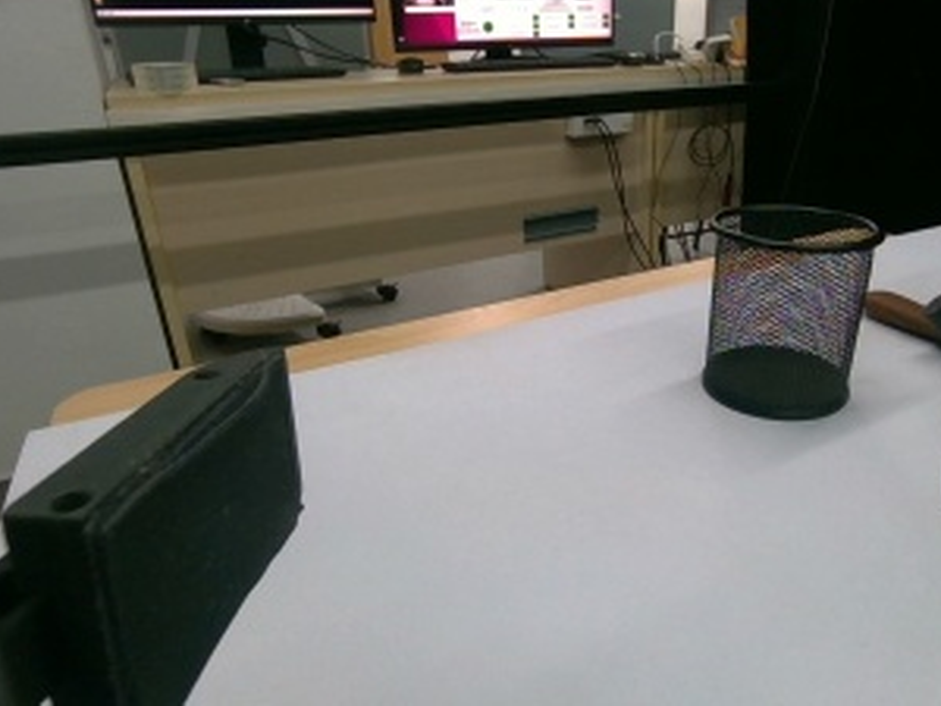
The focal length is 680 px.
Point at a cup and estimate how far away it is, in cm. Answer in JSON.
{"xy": [795, 312], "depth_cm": 34.2}
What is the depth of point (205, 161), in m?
1.283
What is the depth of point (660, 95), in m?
1.337
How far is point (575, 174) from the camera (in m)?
1.670
